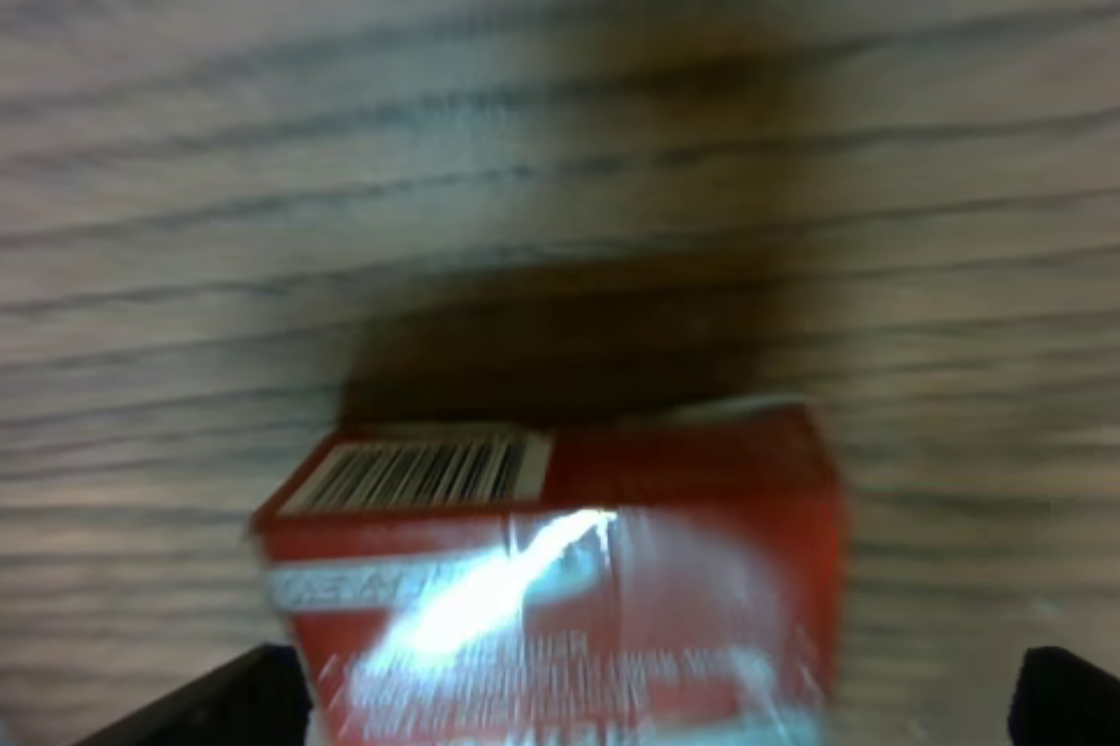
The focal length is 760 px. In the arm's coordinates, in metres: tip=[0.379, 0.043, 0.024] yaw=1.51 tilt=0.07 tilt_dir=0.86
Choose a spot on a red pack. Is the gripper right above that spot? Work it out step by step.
Red pack: pixel (555, 591)
Spot straight below the gripper: (648, 690)
Gap right in the picture: about -0.011 m
Gap up in the picture: about 0.015 m
Picture right, in the arm's axes = (cos(yaw), sin(yaw)) = (cos(1.51), sin(1.51)) = (0.061, 0.998)
Picture up, in the arm's axes = (-sin(yaw), cos(yaw)) = (-0.998, 0.061)
Move = gap right * picture right + gap up * picture up = -0.011 * (0.061, 0.998) + 0.015 * (-0.998, 0.061) = (-0.016, -0.010) m
Goal = tip + move = (0.379, 0.043) + (-0.016, -0.010) = (0.363, 0.033) m
Length of the move = sqrt((-0.016)^2 + (-0.010)^2) = 0.019 m
Lined up (within 0.02 m)? 0.019 < 0.02, so yes
